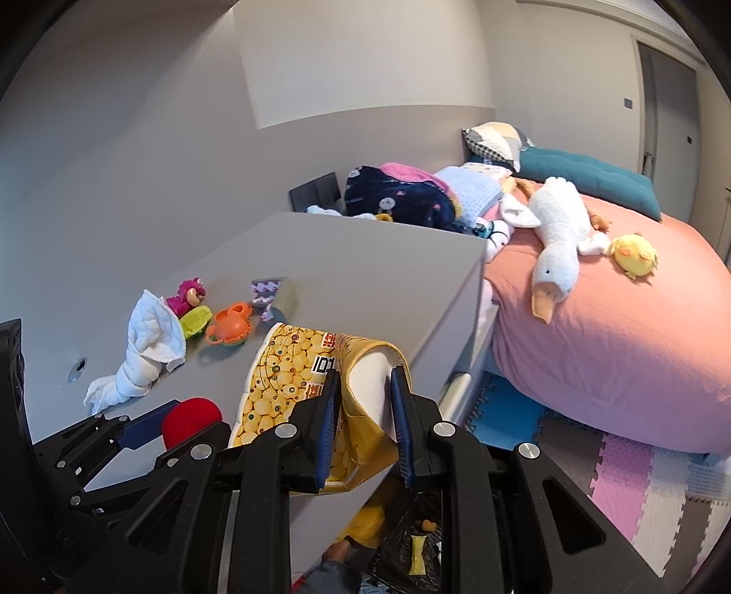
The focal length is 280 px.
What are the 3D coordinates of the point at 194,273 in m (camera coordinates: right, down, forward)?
(-0.328, -0.065, 0.465)

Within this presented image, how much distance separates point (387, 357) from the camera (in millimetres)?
116

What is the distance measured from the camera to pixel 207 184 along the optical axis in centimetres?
47.0

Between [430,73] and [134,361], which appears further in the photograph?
[430,73]

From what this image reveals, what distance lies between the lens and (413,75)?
0.893 meters

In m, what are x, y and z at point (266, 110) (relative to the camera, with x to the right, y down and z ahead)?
(-0.231, -0.457, 0.505)

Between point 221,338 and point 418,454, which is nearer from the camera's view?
point 418,454

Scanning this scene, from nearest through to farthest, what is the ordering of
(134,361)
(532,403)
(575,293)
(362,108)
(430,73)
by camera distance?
(134,361) < (575,293) < (362,108) < (532,403) < (430,73)

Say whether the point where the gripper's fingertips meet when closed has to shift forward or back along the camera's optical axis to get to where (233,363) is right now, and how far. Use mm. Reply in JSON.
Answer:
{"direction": "forward", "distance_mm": 141}

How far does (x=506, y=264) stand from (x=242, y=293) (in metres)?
0.739

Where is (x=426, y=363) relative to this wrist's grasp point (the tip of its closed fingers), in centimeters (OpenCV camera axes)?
(6.3, 2.2, 15.7)

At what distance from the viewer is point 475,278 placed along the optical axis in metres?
0.377

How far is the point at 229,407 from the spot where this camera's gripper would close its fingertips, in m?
0.171

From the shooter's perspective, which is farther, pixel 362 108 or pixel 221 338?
pixel 362 108

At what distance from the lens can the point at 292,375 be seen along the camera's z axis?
0.457 ft

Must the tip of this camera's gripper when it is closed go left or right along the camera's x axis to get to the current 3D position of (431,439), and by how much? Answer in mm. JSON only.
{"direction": "right", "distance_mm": 18}

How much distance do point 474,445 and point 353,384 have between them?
5.0 centimetres

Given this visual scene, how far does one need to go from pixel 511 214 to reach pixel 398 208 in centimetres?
53.3

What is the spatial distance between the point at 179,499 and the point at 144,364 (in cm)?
27.5

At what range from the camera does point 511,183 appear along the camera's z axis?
1286mm

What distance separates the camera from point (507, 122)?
2.002 meters

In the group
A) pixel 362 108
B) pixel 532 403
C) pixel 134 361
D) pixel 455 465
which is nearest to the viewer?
pixel 455 465

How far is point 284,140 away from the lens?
1.897ft

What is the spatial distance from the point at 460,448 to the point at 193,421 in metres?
0.149

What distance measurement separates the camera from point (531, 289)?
689 mm

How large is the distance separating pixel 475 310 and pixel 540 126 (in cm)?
261.9

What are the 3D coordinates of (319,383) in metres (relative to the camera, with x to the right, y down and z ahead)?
(-0.023, 0.038, 0.137)
